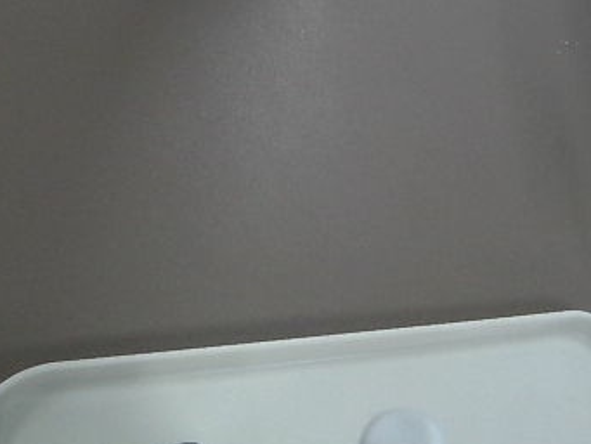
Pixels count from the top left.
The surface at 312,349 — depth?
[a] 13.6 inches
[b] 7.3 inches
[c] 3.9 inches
a

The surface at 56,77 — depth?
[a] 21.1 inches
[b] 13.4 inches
b

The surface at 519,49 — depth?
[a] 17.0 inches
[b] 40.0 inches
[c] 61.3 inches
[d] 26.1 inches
a

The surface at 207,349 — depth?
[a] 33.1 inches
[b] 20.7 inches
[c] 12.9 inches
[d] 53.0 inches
c

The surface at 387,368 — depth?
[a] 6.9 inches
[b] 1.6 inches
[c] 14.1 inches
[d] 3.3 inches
c

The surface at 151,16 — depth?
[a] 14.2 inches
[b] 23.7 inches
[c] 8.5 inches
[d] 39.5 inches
a

